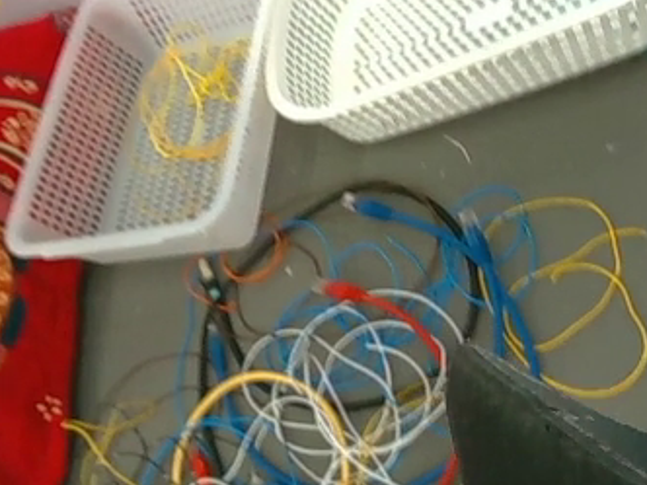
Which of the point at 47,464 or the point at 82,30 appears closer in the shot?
the point at 47,464

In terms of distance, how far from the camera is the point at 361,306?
0.63 meters

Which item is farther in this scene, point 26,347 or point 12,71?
point 12,71

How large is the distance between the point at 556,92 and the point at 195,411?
1.309ft

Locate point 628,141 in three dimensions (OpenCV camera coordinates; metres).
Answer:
(0.227, -0.076, 0.602)

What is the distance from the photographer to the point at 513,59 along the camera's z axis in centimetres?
57.2

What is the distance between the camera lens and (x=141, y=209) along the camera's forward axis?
2.607ft

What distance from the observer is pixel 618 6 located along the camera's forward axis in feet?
1.71

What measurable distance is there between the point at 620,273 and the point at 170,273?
0.40 metres

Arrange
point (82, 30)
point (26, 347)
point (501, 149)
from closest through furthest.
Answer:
point (501, 149), point (26, 347), point (82, 30)

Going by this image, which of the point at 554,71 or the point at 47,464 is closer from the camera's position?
the point at 554,71

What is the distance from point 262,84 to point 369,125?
0.344ft

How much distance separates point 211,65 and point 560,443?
0.79m

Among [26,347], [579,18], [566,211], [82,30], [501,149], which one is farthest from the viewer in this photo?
[82,30]

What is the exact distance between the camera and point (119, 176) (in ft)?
2.72

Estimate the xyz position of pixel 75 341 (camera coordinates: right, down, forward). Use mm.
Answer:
(-245, 98, 730)

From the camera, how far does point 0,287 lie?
0.70m

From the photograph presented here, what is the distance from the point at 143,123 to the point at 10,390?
1.111 feet

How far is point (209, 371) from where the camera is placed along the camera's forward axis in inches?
26.35

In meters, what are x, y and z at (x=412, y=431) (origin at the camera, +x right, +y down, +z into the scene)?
(0.064, 0.138, 0.566)

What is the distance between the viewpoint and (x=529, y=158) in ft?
2.07

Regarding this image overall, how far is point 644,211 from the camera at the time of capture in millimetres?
572

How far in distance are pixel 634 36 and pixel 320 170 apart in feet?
0.92
